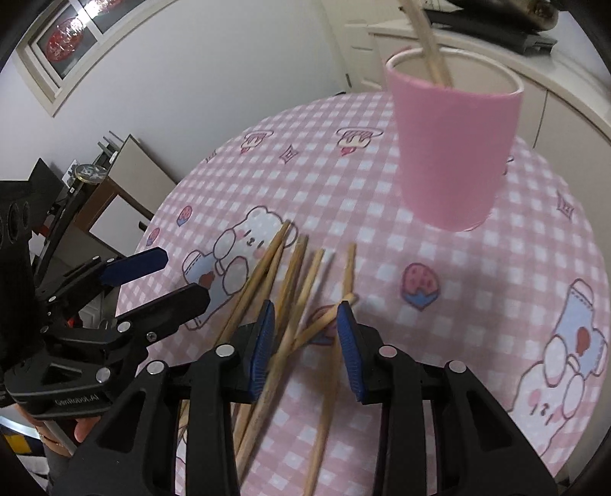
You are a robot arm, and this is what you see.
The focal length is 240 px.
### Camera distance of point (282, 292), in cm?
~16.7 cm.

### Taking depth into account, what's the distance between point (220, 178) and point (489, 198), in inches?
~11.3 in.

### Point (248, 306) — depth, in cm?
~17.5 cm.

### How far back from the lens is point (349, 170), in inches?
~8.2 in.

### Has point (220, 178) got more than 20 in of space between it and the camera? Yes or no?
No.

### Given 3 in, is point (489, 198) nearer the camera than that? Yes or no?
No.

